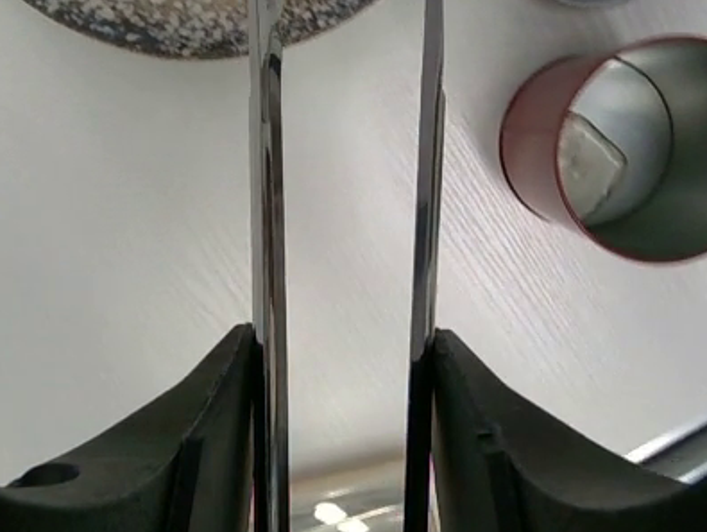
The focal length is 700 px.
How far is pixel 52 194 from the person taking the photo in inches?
13.91

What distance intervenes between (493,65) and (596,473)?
11.64 inches

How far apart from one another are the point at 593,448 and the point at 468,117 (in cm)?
28.0

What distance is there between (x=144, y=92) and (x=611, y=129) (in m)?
0.233

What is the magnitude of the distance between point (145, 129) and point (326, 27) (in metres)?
0.104

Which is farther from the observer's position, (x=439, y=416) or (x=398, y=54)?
(x=398, y=54)

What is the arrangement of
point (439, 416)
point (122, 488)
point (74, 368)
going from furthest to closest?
1. point (74, 368)
2. point (439, 416)
3. point (122, 488)

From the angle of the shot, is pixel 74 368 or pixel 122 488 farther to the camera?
pixel 74 368

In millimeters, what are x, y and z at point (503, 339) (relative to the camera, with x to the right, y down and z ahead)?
(80, 39, 370)

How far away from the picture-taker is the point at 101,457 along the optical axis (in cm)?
8.0

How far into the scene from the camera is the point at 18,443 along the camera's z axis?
382 mm

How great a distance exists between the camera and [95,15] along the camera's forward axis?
1.047 ft

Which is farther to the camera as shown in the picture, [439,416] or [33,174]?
[33,174]

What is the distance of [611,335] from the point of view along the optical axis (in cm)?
37.0

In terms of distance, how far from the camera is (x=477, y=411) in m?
0.097

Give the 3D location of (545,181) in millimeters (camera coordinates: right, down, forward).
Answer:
(76, -33, 276)

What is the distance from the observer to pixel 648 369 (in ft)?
1.228

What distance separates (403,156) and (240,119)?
8.3 centimetres

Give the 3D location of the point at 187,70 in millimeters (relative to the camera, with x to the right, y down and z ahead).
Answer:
(-82, -96, 340)

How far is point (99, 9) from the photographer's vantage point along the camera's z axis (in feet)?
1.052

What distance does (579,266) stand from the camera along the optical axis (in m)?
0.362

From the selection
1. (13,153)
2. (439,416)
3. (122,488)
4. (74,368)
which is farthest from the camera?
(74,368)

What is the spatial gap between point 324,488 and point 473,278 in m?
0.139
